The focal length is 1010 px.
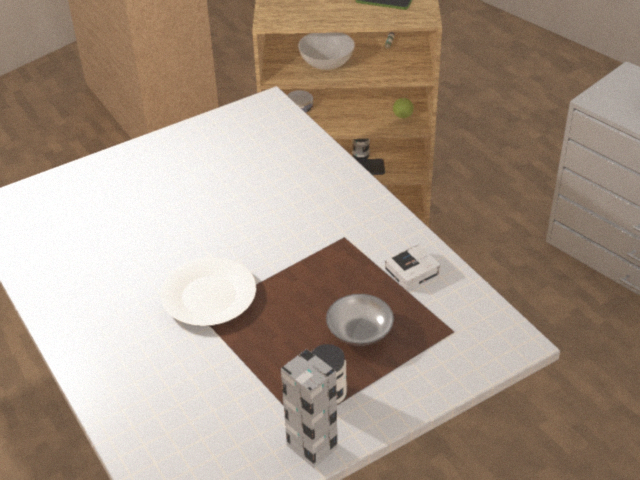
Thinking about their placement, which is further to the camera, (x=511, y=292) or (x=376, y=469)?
(x=511, y=292)

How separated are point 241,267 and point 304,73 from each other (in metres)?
1.010

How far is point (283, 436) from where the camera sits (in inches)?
71.22

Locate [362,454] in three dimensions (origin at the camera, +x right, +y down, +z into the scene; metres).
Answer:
(0.075, 0.376, 1.777)

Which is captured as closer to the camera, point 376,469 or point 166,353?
point 166,353

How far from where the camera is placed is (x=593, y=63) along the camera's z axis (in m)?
4.277

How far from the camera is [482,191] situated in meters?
3.681

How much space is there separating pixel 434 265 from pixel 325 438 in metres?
0.503

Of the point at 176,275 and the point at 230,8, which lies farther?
the point at 230,8

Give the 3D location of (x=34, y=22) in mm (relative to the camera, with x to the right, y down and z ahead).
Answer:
(-1213, -924, 4306)

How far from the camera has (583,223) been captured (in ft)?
10.781

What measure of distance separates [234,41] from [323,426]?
3034 mm

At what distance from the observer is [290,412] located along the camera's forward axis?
67.35 inches

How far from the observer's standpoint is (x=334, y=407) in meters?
1.702

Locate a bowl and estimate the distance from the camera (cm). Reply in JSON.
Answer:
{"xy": [359, 319], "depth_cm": 200.5}

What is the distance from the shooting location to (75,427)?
294.6 cm

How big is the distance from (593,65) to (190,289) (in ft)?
8.983

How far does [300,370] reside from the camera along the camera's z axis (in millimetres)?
1646
